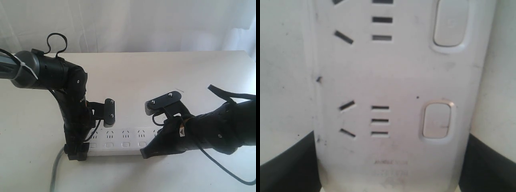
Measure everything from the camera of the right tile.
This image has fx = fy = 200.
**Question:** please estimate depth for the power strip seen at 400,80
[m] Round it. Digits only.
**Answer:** 0.07

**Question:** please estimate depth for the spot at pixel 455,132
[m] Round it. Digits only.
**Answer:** 0.08

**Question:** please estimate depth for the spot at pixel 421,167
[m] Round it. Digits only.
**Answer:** 0.07

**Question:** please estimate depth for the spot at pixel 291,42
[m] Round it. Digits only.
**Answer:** 0.10

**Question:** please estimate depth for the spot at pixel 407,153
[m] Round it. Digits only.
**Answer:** 0.08

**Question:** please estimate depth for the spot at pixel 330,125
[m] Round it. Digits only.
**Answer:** 0.08

